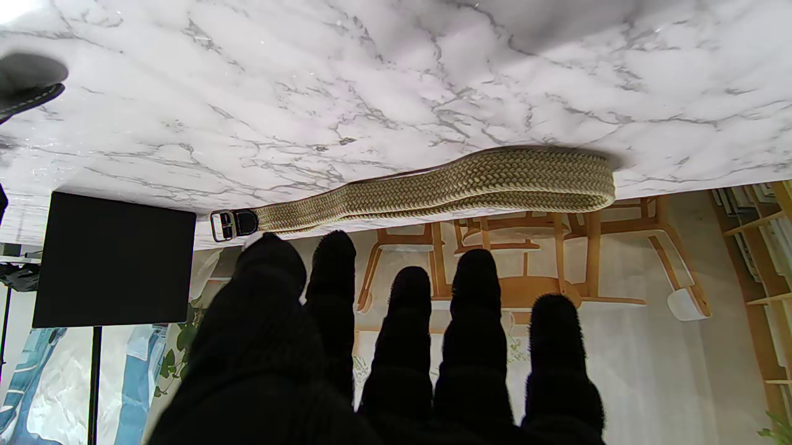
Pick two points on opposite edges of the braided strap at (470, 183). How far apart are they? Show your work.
Physical size ≈ 27.3 cm
Edges: (315, 195), (611, 174)
Size in the image = √((611 - 315)² + (195 - 174)²) = 297 px
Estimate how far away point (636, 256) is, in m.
0.561
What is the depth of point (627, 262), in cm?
56.3
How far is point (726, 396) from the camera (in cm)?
47.4
